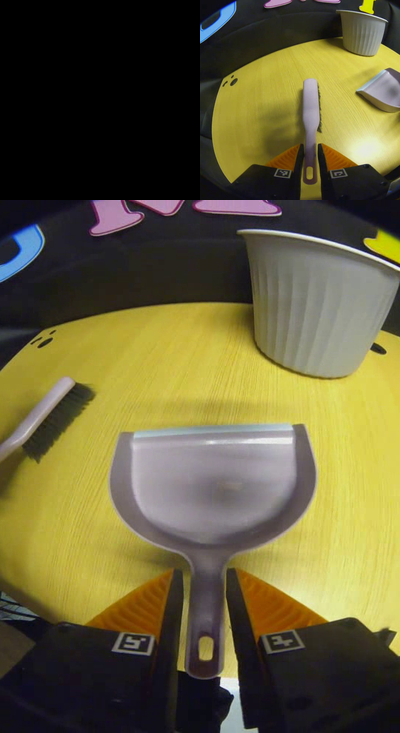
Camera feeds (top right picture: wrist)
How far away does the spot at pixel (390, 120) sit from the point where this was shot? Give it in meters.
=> ~0.172 meters
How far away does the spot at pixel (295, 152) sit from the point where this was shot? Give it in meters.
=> ~0.108 meters
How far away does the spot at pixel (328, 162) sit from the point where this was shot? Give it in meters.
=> ~0.080 meters
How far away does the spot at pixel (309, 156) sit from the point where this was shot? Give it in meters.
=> ~0.120 meters
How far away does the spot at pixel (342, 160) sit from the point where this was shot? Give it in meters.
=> ~0.079 meters
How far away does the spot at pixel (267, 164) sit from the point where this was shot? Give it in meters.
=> ~0.075 meters
